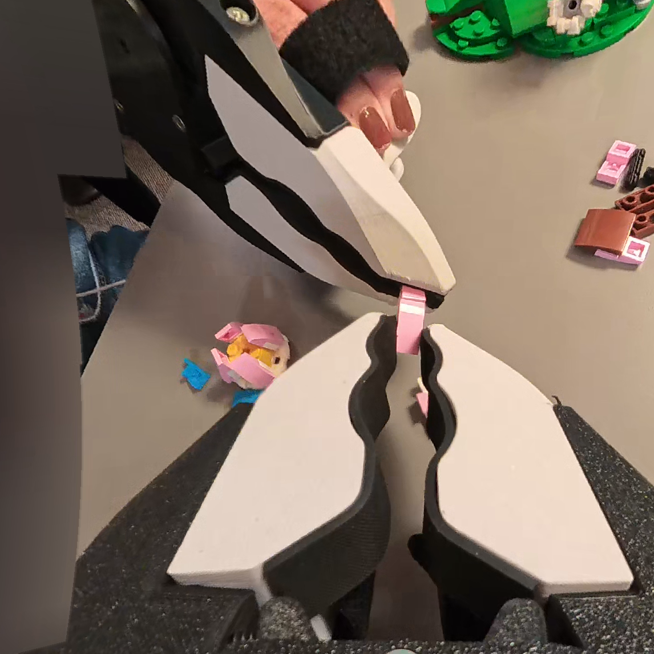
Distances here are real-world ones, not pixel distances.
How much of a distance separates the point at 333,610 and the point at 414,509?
4.5cm

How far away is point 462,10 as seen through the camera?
0.215 m

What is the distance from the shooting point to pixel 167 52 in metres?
0.148

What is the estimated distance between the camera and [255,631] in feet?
0.197

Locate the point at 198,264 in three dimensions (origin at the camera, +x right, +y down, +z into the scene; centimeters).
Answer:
(-6.0, -2.9, 24.7)

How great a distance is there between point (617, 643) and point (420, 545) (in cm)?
11.2

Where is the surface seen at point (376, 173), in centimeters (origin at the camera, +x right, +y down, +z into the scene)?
(1.6, -4.2, 13.3)

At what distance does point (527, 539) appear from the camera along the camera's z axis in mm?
61

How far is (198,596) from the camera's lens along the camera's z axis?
62mm

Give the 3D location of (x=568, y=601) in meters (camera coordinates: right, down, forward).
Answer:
(0.032, 0.036, 0.053)

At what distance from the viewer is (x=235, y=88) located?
13.9 centimetres

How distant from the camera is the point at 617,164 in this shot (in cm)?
16.5

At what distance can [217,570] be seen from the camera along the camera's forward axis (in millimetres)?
64

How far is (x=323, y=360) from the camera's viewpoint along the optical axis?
0.108 metres

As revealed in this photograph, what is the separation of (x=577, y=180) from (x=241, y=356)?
149mm
